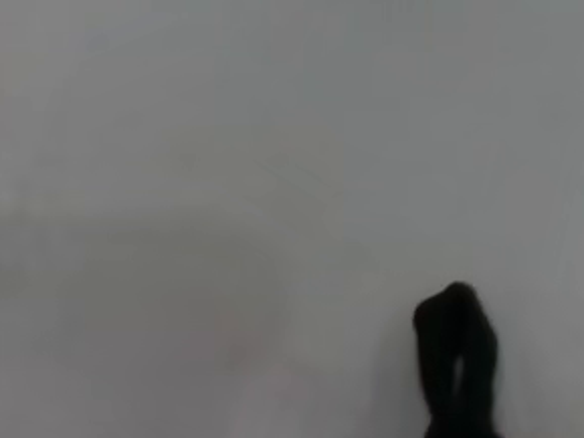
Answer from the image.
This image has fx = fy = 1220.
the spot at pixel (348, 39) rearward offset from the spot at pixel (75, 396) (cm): 5.7
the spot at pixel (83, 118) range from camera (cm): 30.2
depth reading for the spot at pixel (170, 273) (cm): 28.4
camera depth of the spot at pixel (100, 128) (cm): 30.1
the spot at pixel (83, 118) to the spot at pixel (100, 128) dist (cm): 0.5
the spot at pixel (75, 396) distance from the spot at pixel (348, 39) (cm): 12.1
